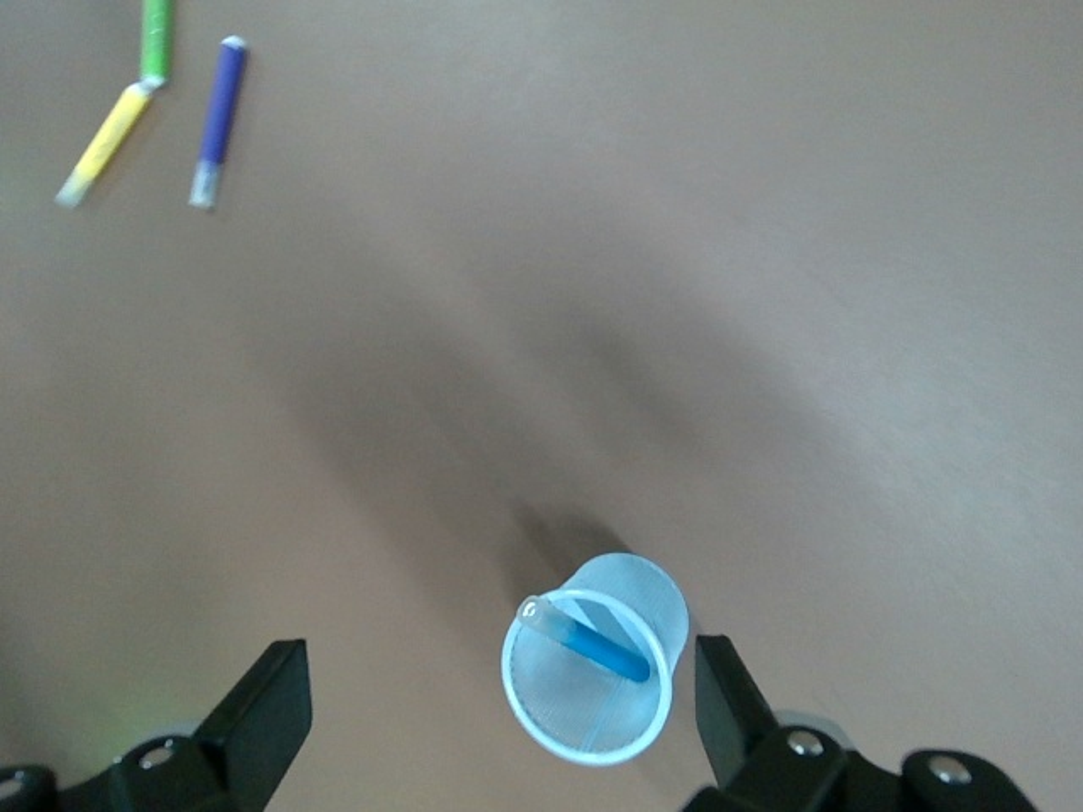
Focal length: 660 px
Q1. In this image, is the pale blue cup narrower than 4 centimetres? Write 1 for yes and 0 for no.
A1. 0

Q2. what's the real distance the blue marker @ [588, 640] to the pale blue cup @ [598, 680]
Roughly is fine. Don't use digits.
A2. six centimetres

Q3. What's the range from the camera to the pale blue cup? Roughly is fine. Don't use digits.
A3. forty centimetres

